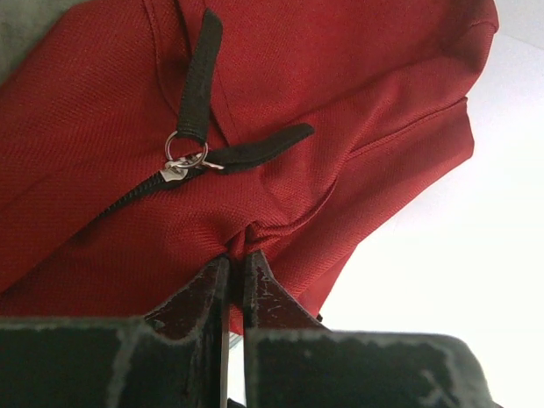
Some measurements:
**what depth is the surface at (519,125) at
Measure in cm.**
67.4 cm

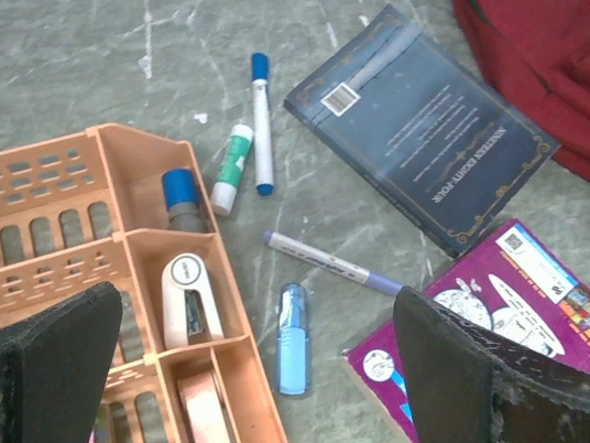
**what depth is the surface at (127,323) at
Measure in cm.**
36.3 cm

